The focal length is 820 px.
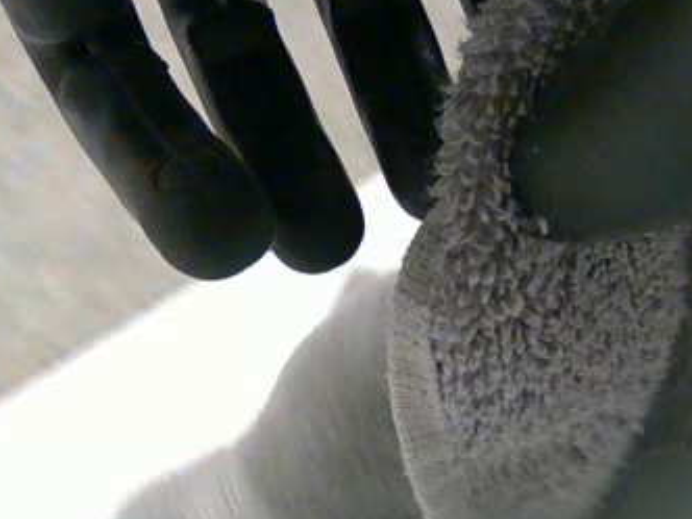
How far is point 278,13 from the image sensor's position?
70.1cm

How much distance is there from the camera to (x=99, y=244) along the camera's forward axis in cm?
69.8

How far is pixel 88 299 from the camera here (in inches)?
27.77

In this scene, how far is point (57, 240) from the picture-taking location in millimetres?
689

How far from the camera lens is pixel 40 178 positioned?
2.220ft

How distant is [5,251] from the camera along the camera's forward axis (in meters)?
0.681

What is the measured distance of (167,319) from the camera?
67.3 centimetres

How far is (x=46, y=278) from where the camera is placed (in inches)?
27.29

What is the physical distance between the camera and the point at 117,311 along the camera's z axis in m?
0.712
